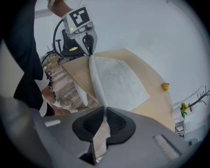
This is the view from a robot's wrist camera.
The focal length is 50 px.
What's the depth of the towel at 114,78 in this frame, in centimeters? 20.1 centimeters
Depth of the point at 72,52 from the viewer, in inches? 31.6 inches
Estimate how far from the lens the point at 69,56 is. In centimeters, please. 78.0 centimeters
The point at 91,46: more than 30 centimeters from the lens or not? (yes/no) No
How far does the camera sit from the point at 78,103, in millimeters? 736 millimeters
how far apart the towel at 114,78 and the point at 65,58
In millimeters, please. 1834 millimeters
